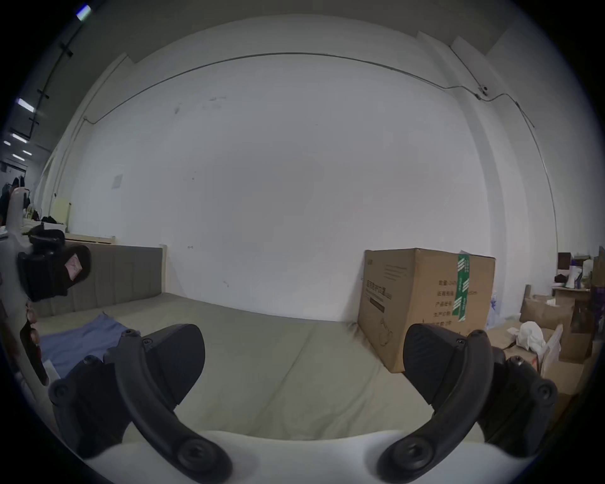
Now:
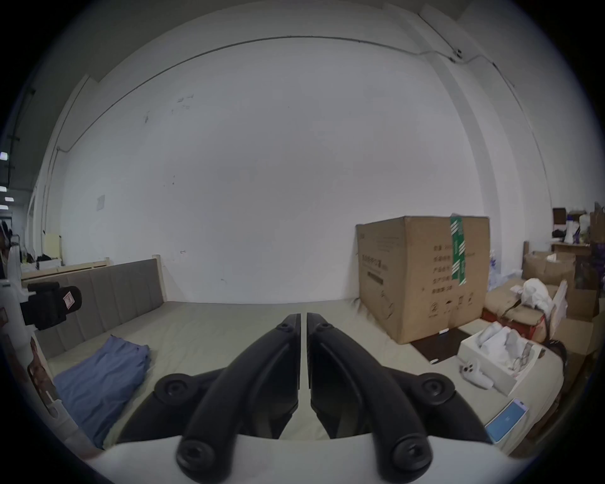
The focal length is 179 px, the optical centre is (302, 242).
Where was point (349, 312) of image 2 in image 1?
[345, 335]
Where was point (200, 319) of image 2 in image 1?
[195, 316]
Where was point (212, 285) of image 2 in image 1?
[213, 286]
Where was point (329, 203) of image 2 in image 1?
[342, 225]
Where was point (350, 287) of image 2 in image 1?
[349, 310]
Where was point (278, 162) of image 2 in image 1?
[298, 177]
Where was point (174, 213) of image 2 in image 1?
[189, 208]
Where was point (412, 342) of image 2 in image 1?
[404, 372]
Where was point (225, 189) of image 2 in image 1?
[243, 194]
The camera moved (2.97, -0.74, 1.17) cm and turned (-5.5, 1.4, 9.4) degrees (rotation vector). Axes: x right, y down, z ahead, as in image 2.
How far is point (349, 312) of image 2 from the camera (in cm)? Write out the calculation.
Match in image 1: (345, 335)
Lens distortion: too large to triangulate
Estimated depth ≈ 92.8 cm
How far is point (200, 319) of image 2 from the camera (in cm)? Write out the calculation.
Match in image 1: (195, 316)
Lens distortion: too large to triangulate
Estimated depth ≈ 87.0 cm
